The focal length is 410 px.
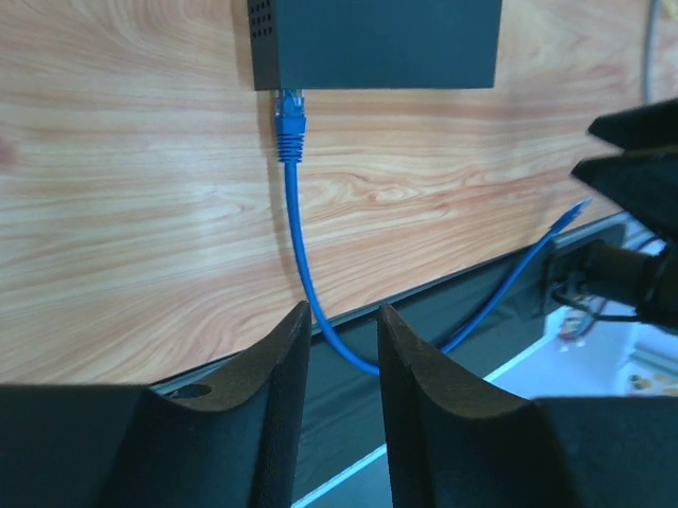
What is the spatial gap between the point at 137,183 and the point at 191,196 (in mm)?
24

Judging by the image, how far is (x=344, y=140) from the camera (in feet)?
0.775

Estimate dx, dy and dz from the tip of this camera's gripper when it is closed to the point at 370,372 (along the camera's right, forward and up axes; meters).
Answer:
(0.018, 0.143, -0.061)

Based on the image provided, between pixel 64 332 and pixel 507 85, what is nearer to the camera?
pixel 64 332

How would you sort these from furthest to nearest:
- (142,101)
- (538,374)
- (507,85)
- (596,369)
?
(596,369)
(538,374)
(507,85)
(142,101)

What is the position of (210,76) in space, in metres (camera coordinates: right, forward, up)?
(-0.060, 0.182, 0.080)

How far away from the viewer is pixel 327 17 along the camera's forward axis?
18.1 centimetres

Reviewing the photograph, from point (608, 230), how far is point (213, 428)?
1.898 ft

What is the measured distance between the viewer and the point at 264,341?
0.105 meters

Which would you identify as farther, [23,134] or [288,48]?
[288,48]

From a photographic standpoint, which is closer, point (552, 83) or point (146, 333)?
point (146, 333)

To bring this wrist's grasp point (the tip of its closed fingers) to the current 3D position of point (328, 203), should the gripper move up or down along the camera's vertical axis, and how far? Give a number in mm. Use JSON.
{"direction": "up", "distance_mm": 52}

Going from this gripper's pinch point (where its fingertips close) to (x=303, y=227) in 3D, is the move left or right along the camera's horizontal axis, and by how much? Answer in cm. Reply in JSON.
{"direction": "left", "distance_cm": 2.3}

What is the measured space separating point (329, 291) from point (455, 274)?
0.423 ft

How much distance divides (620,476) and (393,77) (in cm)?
21.4

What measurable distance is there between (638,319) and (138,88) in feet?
1.609

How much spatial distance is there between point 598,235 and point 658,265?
0.084 meters

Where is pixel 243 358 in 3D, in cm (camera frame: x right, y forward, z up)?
(-2.3, 9.3, -2.3)

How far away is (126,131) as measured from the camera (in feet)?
0.550

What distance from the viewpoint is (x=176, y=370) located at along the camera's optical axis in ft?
0.694

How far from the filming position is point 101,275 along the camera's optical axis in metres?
0.177

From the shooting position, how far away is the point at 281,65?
17.4 cm

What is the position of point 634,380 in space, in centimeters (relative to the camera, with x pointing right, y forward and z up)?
(57.2, 81.2, -24.6)

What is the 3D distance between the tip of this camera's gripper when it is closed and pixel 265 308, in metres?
0.098

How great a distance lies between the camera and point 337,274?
0.262 metres

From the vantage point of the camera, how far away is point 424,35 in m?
0.218

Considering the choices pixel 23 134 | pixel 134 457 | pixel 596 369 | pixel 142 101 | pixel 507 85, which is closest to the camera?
pixel 134 457
